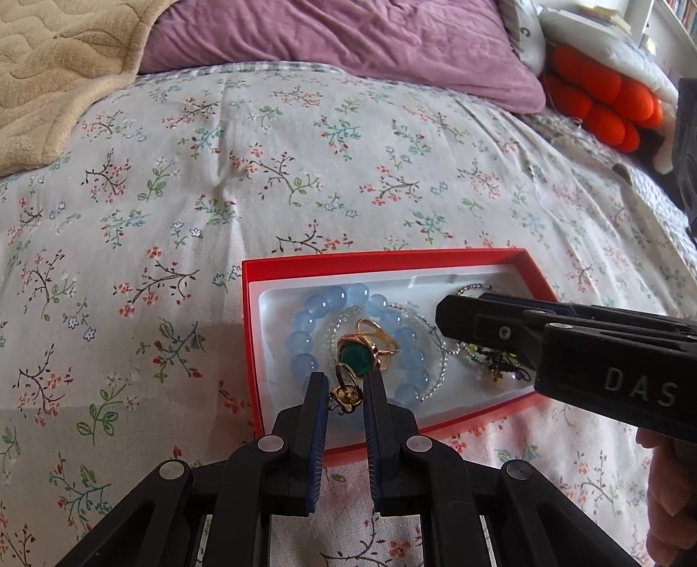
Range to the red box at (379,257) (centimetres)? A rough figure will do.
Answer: 17 centimetres.
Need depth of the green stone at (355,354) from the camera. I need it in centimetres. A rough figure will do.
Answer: 14 centimetres.
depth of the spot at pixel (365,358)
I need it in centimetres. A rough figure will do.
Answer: 13 centimetres.
